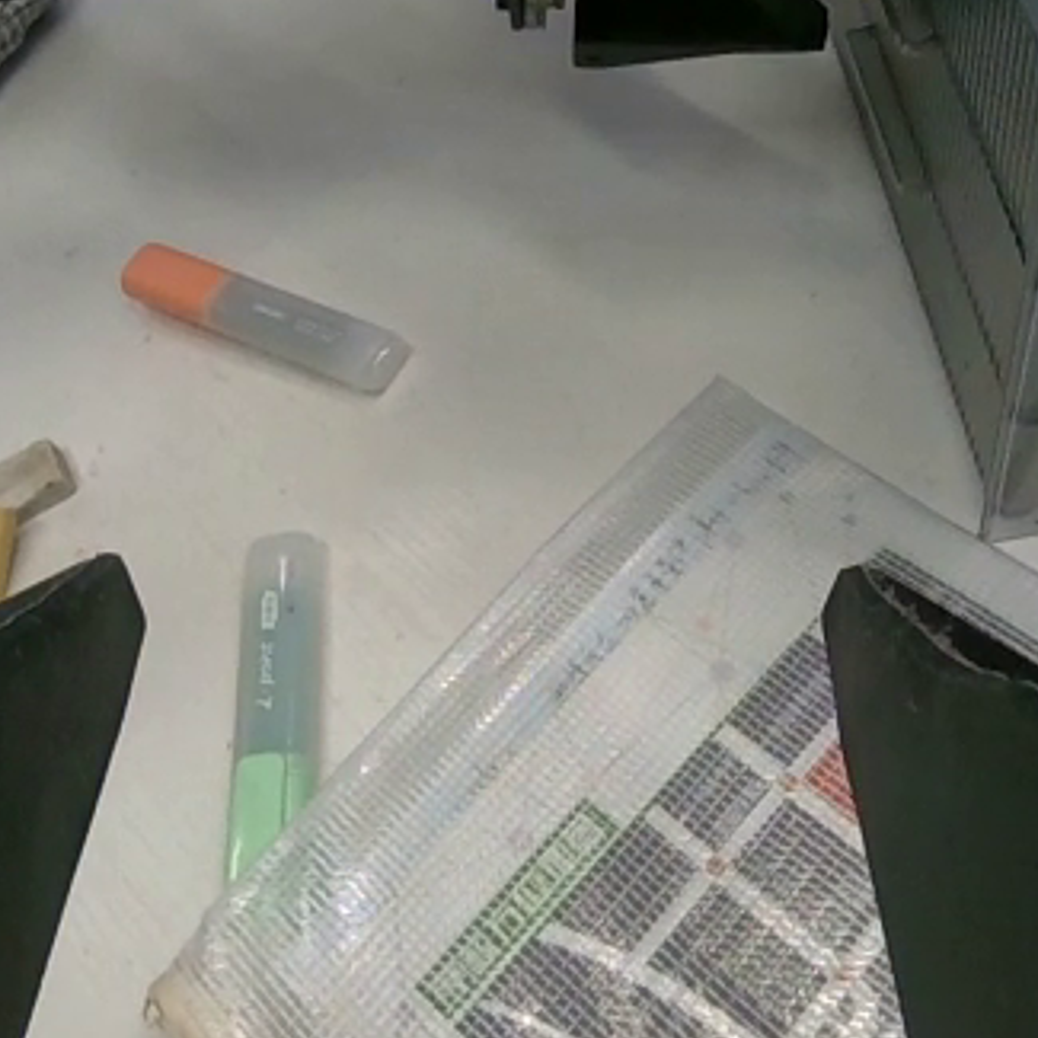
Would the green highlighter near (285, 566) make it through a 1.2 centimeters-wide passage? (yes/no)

no

